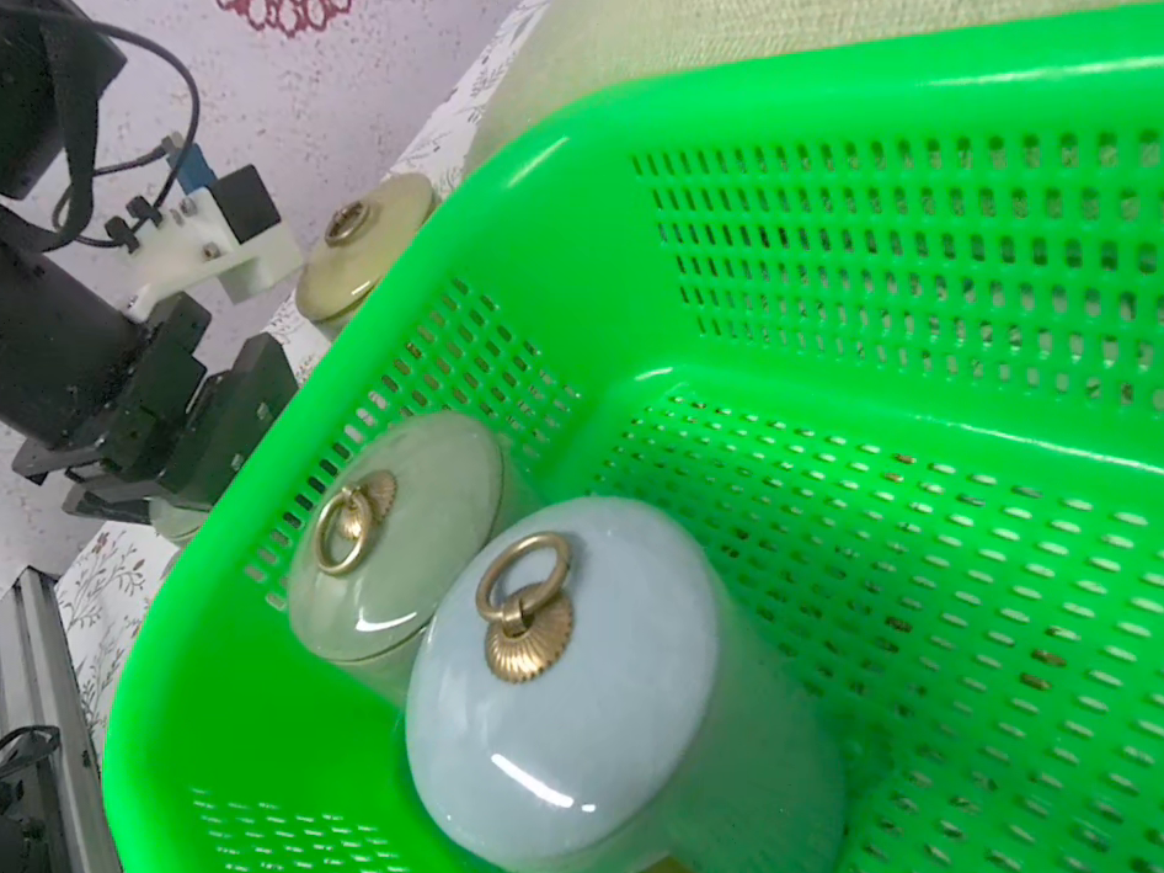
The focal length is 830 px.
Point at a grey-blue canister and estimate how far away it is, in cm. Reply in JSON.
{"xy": [605, 708], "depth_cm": 16.1}
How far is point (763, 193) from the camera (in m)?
0.246
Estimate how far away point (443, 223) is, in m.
0.306
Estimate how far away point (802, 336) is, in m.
0.275
